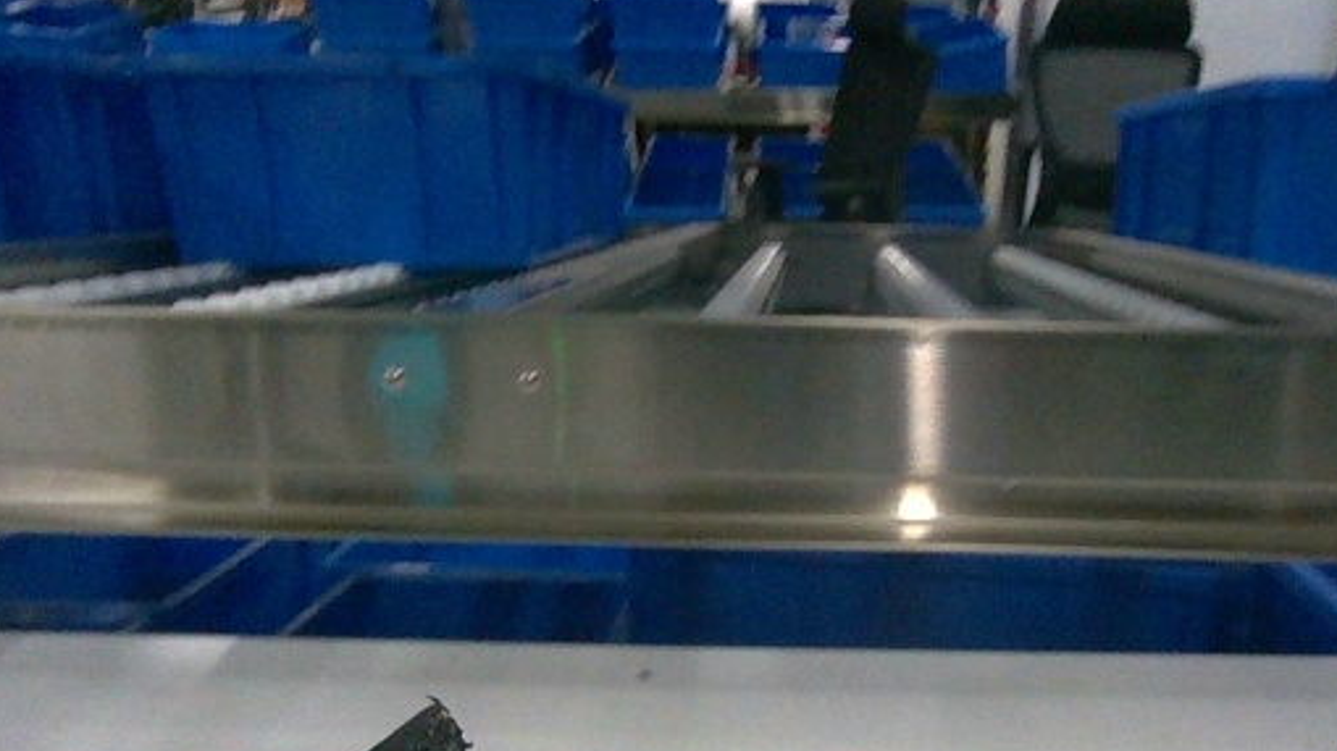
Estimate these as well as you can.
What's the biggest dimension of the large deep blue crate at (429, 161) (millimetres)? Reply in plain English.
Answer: The span of the large deep blue crate at (429, 161) along its longest direction is 488 millimeters.
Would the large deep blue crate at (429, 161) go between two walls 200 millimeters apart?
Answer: yes
